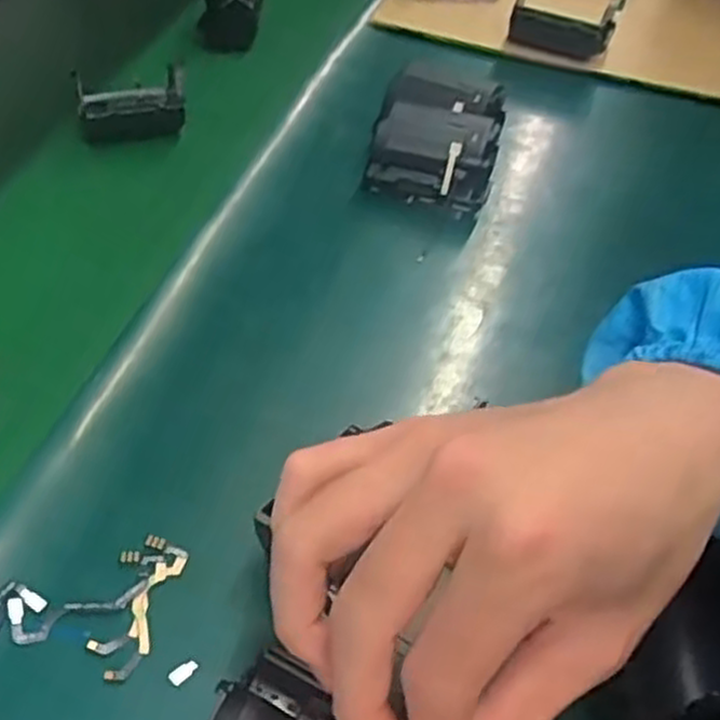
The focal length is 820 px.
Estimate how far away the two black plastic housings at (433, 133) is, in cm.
48.4
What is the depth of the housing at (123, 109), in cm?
53.0
